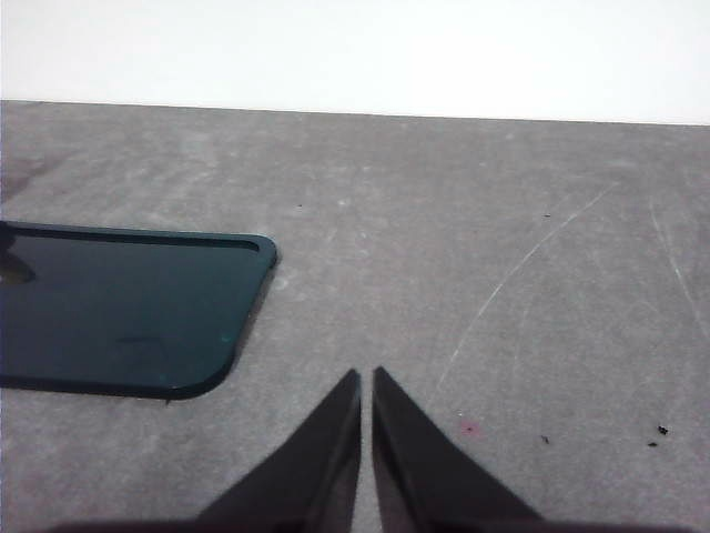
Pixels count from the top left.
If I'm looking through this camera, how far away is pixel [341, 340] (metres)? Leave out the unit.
0.308
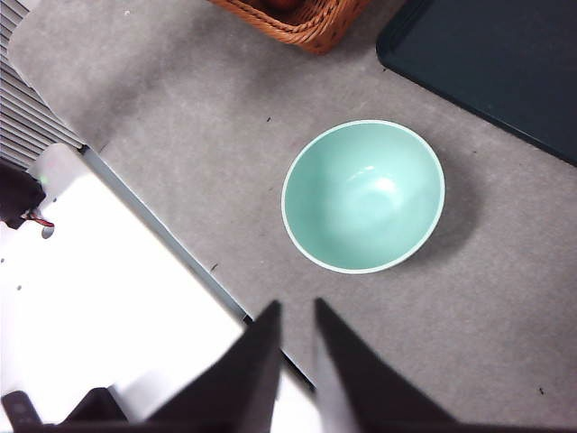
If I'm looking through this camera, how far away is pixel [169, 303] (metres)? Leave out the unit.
0.388
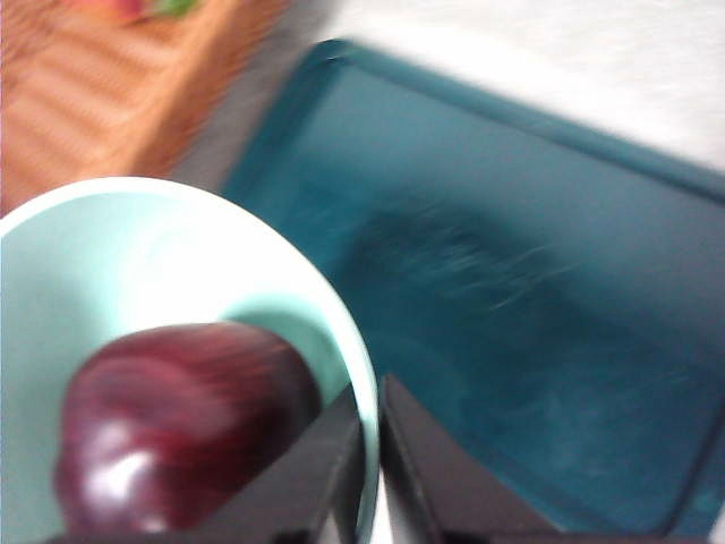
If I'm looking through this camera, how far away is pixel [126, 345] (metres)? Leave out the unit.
0.119
